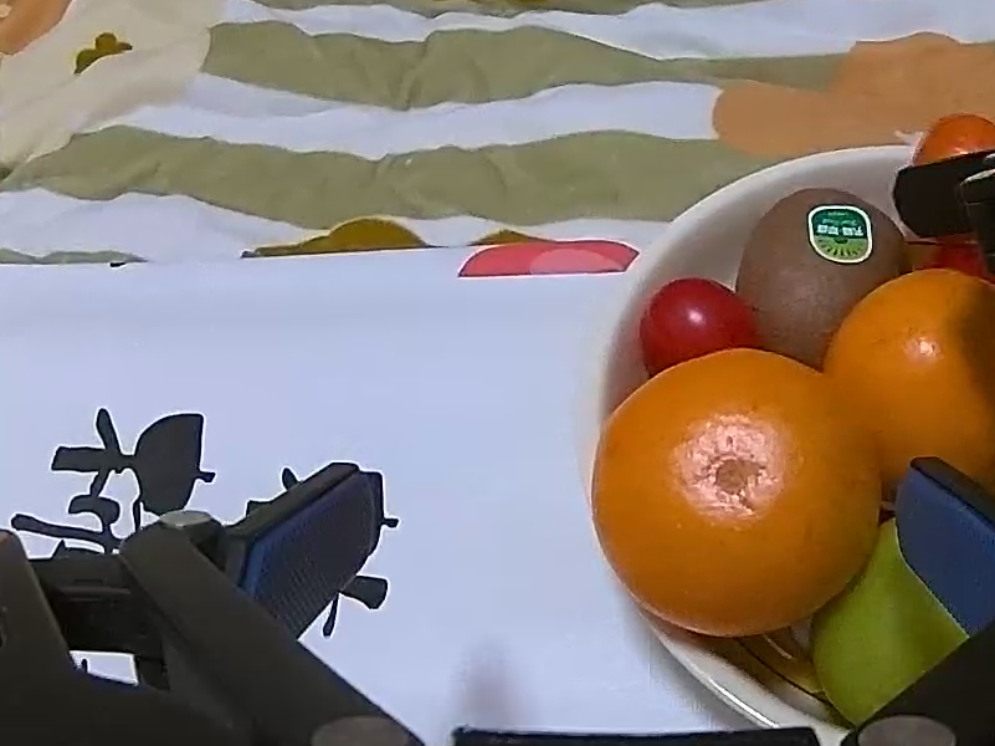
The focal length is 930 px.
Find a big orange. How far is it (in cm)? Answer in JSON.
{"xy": [733, 480], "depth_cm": 17.1}
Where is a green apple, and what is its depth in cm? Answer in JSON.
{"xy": [885, 627], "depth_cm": 16.9}
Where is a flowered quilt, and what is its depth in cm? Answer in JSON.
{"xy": [250, 37], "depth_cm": 71.1}
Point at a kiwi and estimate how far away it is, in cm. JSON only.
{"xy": [822, 245], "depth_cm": 24.7}
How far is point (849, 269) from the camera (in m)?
0.242
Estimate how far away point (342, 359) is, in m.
0.282
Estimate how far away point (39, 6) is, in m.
0.784
